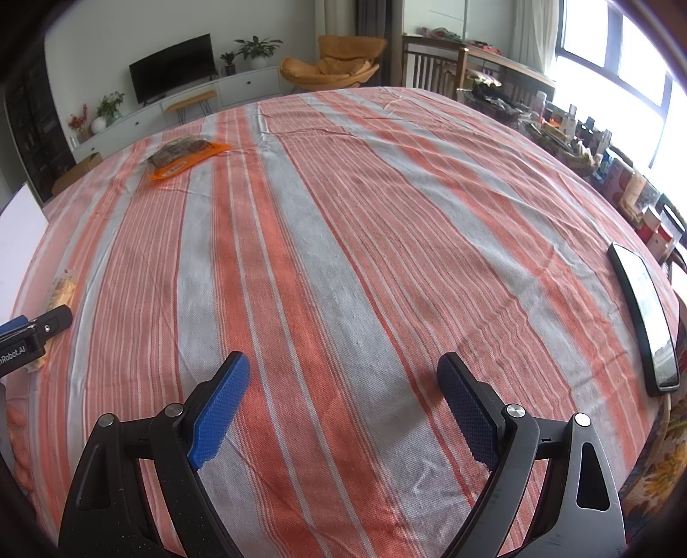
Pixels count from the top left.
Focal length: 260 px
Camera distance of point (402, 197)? 0.202 metres.
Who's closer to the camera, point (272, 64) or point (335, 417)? Point (335, 417).
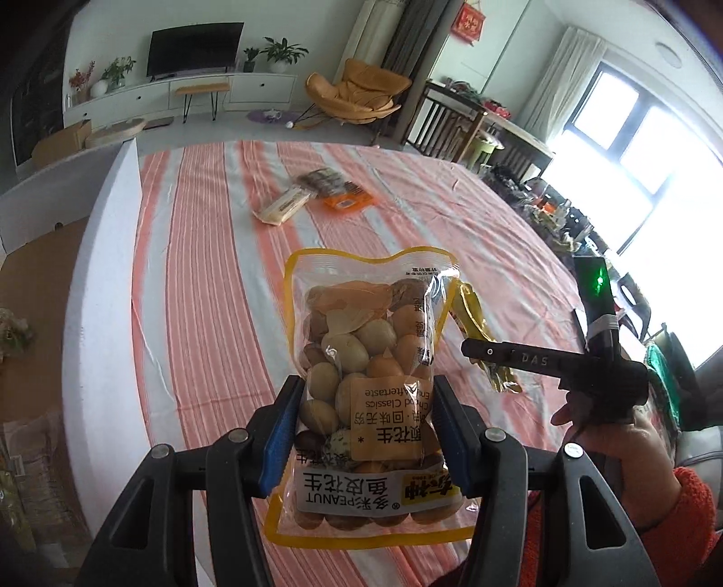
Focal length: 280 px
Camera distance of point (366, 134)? 2.131 metres.
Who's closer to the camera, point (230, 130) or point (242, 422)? Point (242, 422).
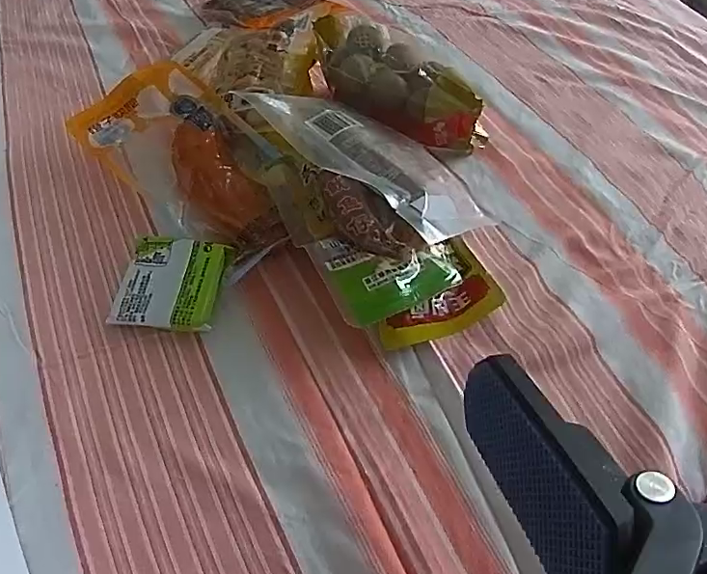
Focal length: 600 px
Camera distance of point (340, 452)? 0.268 metres.
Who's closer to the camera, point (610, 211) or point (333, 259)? Point (333, 259).
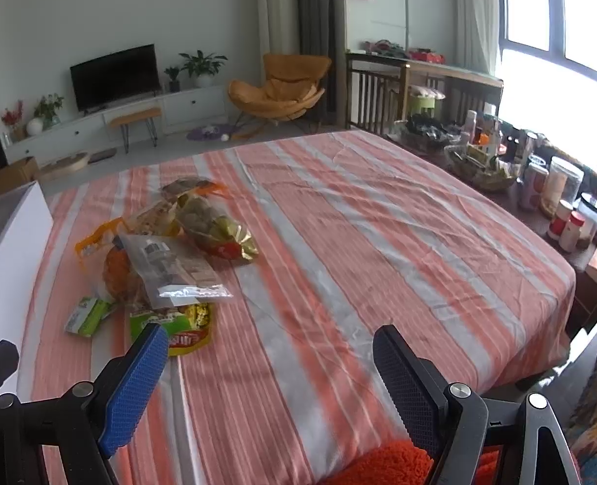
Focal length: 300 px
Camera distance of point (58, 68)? 1.838 metres.
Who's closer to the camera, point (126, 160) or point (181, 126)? Point (126, 160).
